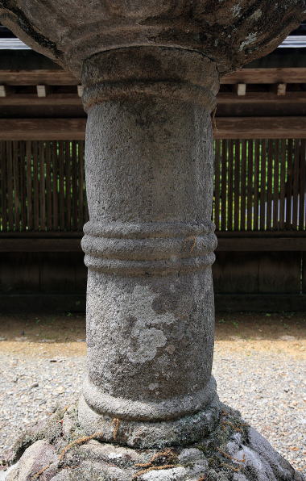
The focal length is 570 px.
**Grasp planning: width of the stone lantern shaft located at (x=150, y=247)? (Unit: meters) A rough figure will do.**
0.34

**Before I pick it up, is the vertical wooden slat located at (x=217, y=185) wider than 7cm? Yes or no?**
No

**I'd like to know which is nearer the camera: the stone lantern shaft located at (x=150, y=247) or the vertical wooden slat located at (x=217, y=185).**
stone lantern shaft

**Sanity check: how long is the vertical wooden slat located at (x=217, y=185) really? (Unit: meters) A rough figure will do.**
0.74

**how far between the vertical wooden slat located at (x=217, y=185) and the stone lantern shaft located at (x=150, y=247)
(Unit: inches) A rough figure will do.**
129

